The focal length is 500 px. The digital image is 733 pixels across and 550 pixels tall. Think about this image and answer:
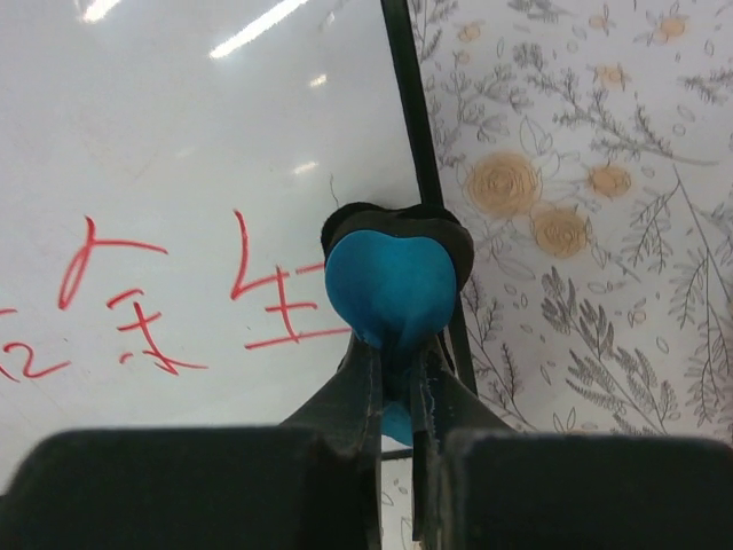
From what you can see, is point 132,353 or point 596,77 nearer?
point 132,353

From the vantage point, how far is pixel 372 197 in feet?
0.440

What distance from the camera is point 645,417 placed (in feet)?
0.707

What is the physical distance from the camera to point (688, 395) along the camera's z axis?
21.4cm

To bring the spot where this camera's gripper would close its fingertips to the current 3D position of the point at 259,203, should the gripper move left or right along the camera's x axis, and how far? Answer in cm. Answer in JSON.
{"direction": "left", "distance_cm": 3.9}

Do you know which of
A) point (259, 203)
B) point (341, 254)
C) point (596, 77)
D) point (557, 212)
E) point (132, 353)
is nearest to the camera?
point (341, 254)

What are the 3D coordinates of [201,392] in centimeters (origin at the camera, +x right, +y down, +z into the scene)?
(-6.2, 4.4, 19.1)

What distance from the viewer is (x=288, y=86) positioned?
12.0cm

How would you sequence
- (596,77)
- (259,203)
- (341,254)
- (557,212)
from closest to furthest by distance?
1. (341,254)
2. (259,203)
3. (557,212)
4. (596,77)

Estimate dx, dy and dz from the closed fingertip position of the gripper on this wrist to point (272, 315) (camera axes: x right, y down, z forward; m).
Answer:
(-0.041, -0.006, 0.015)

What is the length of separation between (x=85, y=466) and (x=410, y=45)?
109 mm

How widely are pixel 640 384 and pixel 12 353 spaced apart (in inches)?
10.23

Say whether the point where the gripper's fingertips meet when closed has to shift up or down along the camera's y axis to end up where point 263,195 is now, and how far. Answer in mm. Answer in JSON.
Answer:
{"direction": "up", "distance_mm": 41}

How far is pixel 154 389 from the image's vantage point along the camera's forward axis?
0.193 meters

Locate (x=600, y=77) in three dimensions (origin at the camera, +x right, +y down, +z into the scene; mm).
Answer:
(134, -113, 275)

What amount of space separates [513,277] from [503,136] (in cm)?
8.4

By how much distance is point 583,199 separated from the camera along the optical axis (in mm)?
254

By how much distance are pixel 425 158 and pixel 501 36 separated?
0.215 meters

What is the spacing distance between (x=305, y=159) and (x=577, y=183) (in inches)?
7.16

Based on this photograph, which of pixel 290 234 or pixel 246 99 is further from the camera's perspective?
pixel 290 234

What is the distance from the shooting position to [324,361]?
0.568ft

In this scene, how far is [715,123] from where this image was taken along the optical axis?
0.251 m

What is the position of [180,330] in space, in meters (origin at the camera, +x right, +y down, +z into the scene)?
(-0.063, 0.019, 0.173)

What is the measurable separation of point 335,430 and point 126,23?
0.102 m

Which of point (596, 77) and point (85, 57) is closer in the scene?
point (85, 57)

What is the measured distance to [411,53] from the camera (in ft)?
0.381

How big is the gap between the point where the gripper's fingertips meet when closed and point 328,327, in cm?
2.7
